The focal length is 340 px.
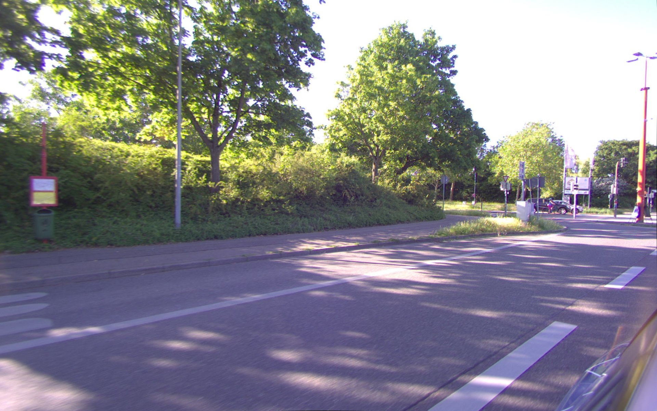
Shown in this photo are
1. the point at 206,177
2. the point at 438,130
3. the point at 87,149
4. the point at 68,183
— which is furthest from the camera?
the point at 438,130

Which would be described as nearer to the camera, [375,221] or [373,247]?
[373,247]

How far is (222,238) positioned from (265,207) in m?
2.46

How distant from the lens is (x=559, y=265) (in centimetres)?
806

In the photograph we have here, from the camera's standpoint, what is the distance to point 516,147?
48.5 metres

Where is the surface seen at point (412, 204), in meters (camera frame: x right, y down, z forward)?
(5.58, 0.19, 21.33)

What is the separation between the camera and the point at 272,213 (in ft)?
45.7

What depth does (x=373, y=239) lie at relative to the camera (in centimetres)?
1195

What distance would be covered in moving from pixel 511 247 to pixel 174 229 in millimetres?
10968

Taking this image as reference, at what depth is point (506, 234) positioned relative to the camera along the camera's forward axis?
1505 centimetres

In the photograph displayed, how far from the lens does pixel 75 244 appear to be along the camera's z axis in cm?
929

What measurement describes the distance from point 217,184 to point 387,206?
934 cm

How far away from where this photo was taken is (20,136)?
9779 mm

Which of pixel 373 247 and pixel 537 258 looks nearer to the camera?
pixel 537 258

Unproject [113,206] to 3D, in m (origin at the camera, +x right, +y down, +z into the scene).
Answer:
(-6.72, 0.16, 10.82)

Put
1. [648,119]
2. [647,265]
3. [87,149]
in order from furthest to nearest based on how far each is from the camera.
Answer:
[648,119], [87,149], [647,265]

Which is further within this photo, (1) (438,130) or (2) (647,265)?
(1) (438,130)

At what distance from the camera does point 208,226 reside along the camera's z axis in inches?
445

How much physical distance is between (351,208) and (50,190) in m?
11.6

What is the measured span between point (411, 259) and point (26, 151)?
1229cm

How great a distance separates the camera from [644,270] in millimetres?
7660

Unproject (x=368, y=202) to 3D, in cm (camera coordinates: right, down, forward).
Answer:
(232, 3, 1788)

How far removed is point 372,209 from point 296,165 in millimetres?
4418
